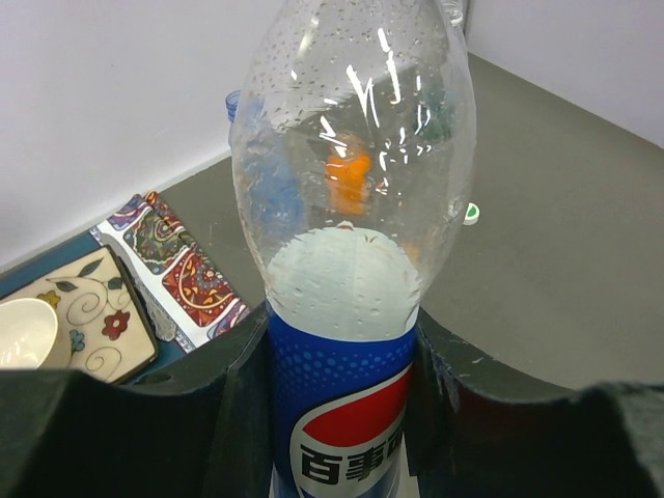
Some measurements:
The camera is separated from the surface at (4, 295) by 53.3 cm.
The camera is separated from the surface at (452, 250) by 53.2 cm.
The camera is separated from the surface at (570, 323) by 46.0 cm.
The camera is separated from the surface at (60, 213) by 61.2 cm.
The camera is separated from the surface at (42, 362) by 40.8 cm.
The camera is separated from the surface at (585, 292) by 48.0 cm.
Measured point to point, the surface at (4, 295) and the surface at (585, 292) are 74.2 cm apart.
